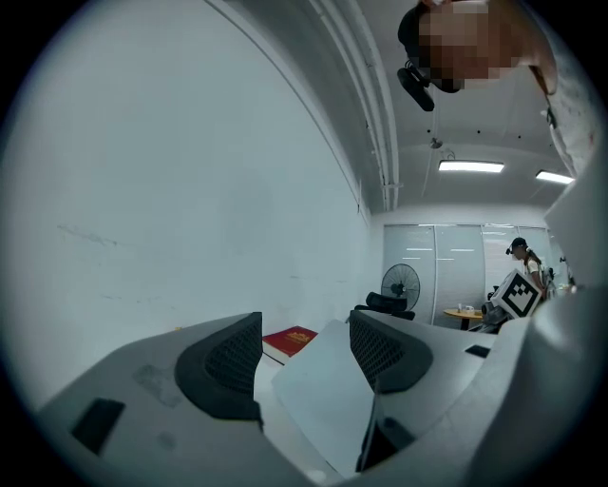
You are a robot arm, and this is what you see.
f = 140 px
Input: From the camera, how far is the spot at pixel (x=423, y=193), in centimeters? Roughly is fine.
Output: 247
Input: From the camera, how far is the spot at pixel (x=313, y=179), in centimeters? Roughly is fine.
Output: 85
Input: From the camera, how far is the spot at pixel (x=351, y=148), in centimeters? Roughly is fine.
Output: 177
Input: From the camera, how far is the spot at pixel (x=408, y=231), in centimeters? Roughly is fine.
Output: 260
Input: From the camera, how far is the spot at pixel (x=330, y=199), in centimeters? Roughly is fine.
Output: 108
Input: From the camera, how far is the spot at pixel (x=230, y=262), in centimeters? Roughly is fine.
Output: 42
